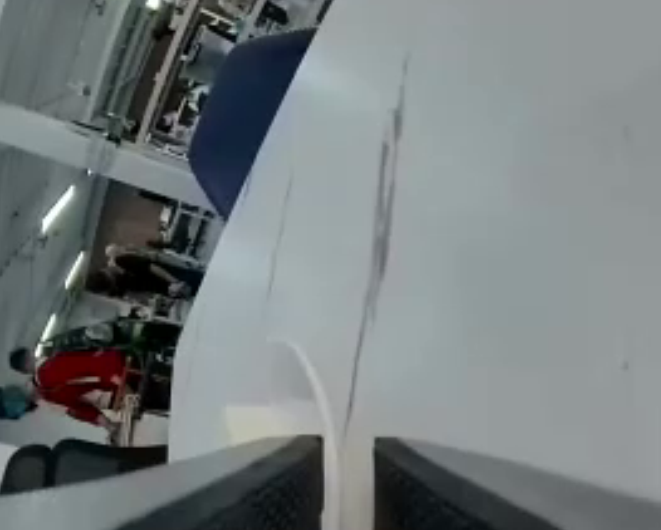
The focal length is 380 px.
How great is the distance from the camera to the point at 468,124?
114 millimetres

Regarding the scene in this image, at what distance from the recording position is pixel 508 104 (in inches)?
3.94

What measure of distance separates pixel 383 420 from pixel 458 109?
106 millimetres

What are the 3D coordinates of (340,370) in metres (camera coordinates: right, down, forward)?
(0.004, 0.040, 0.143)

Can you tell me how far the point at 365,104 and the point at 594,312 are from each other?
154mm

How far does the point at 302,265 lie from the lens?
202mm

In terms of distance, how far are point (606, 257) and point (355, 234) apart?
104 millimetres

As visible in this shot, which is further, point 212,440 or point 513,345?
point 212,440

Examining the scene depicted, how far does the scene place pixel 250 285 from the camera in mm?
276

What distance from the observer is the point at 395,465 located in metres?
0.094

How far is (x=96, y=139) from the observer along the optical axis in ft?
7.385

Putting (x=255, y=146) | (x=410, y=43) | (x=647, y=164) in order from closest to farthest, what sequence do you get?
(x=647, y=164)
(x=410, y=43)
(x=255, y=146)

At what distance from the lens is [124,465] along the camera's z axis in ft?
3.744

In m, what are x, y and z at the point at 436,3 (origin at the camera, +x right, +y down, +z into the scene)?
(0.047, -0.120, 0.150)

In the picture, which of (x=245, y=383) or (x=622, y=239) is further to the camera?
(x=245, y=383)

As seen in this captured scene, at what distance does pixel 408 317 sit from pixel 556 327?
5.0 cm

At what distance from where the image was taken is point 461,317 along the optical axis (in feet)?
0.323

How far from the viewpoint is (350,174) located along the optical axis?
179mm

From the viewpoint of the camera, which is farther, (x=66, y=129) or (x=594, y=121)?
(x=66, y=129)

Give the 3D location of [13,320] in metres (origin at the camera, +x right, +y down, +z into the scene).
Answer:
(-3.753, 0.677, 3.821)

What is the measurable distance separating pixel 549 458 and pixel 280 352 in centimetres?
15.0

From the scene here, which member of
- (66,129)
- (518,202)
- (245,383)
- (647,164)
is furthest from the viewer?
(66,129)

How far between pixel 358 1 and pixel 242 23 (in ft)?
8.323
